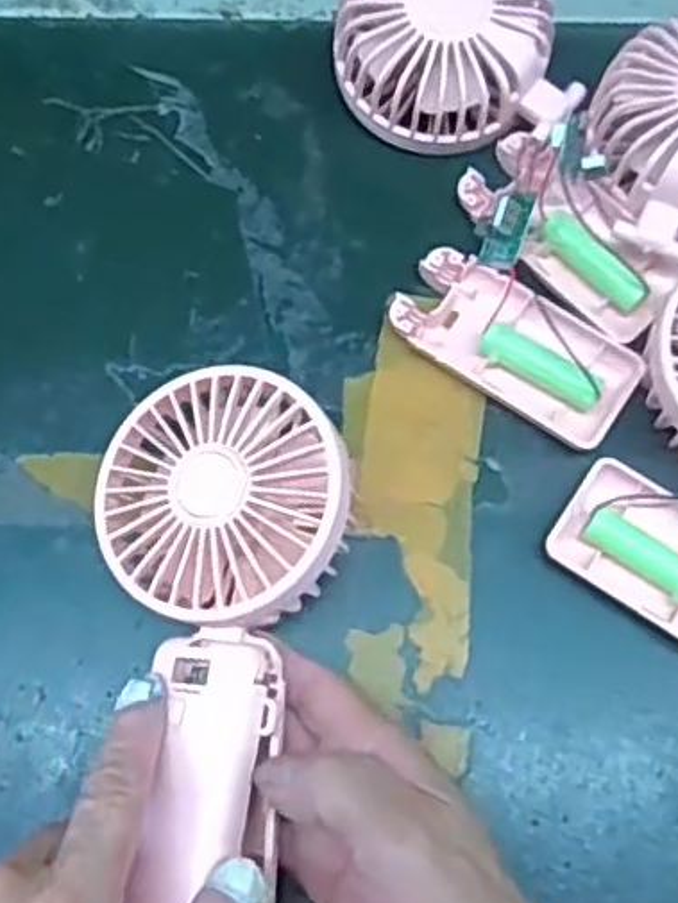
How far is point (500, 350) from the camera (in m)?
0.38
